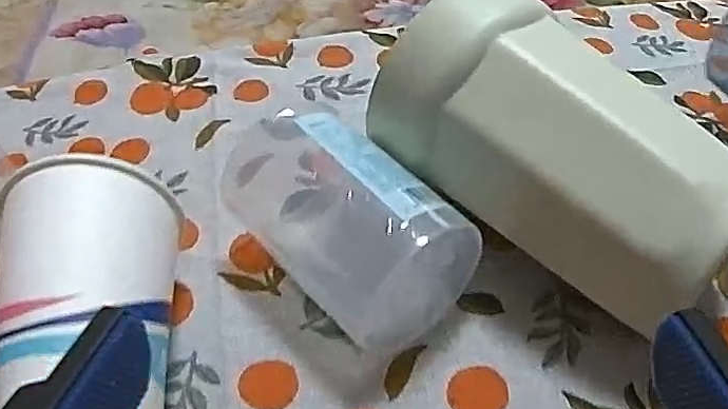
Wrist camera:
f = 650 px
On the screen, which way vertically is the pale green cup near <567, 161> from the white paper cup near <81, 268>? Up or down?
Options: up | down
up
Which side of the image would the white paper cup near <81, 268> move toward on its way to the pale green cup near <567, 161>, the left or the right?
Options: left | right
right
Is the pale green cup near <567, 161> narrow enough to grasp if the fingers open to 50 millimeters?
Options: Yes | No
No
